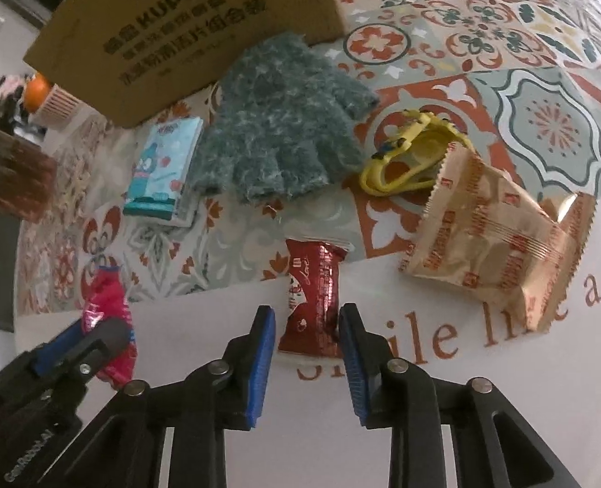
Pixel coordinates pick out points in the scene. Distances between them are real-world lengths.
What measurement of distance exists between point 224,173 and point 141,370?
6.26 inches

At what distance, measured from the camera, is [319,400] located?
12.9 cm

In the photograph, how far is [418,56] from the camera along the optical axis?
14.9cm

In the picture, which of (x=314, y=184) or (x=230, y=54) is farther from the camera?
(x=230, y=54)

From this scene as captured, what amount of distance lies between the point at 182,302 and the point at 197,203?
0.067 meters

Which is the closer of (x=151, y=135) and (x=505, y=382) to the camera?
(x=505, y=382)

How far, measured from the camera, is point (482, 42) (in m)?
0.134

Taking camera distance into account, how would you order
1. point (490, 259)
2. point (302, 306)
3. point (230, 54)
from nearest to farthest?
1. point (490, 259)
2. point (302, 306)
3. point (230, 54)

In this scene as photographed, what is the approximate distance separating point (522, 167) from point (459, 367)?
4.33 inches

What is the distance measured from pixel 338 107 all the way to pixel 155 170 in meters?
0.122

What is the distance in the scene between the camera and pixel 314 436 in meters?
0.125

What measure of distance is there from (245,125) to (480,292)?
0.447 ft

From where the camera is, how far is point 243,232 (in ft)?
0.539

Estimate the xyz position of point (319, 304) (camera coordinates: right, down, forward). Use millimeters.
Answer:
(8, 25, 115)

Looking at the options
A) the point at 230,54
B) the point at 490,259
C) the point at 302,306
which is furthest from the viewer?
the point at 230,54

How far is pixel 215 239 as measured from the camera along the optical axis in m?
0.170

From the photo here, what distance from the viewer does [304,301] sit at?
11.6 centimetres

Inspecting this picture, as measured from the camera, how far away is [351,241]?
0.141 metres

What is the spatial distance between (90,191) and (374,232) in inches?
11.85

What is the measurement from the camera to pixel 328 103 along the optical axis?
0.131 meters

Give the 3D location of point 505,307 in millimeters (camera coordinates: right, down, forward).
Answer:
(88, 28, 97)

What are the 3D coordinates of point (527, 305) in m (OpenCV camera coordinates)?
(0.091, 0.025, 0.085)
